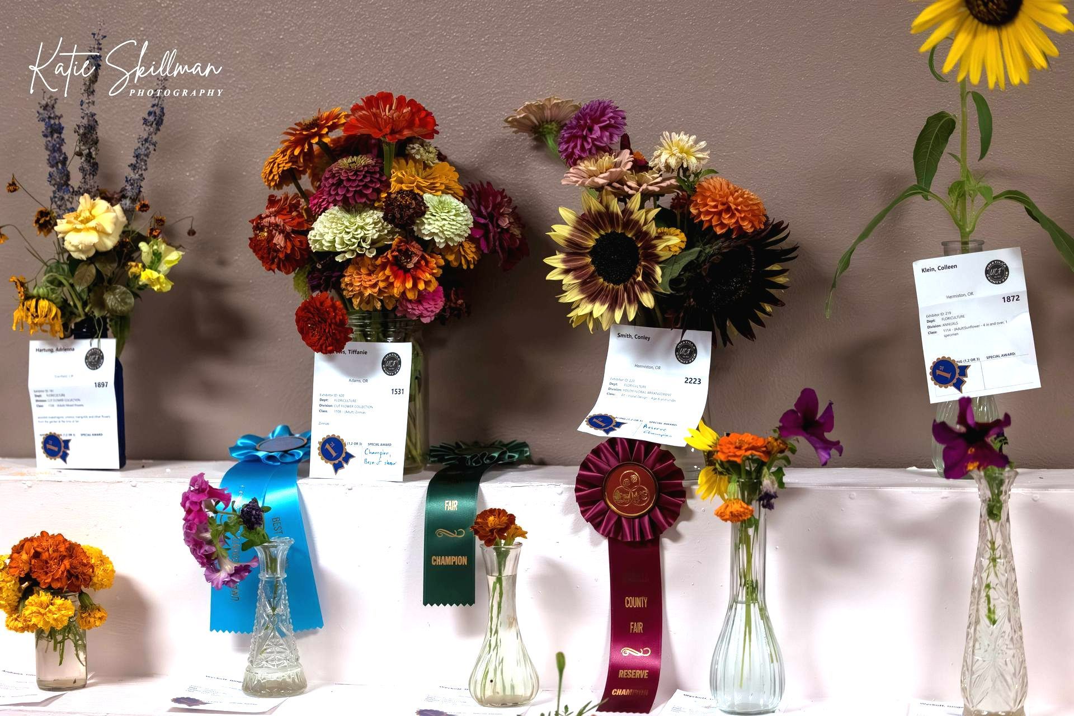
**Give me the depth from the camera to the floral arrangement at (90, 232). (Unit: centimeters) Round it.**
161cm.

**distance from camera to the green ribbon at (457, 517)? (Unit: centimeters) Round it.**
151cm.

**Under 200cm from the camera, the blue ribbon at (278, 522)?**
Yes.

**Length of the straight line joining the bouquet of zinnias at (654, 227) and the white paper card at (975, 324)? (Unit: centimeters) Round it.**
32cm.

